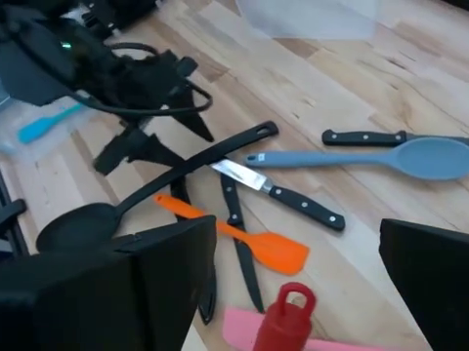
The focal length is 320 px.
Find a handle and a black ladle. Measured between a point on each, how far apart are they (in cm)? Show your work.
Handle: at (294, 200), depth ~ 38.0 cm
Black ladle: at (84, 228), depth ~ 42.8 cm
Difference across the image ~ 28.4 cm
Depth difference = 42.8 - 38.0 = 4.8 cm
Total distance = sqrt(difference across the image**2 + depth difference**2) = sqrt(28.4**2 + 4.8**2) = 28.8 cm
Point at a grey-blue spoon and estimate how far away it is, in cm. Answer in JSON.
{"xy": [431, 159], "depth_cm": 36.4}
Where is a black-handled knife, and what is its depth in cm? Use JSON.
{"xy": [230, 190], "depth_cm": 41.2}
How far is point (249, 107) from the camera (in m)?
0.484
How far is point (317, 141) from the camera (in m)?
0.429
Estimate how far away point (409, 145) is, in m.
0.375
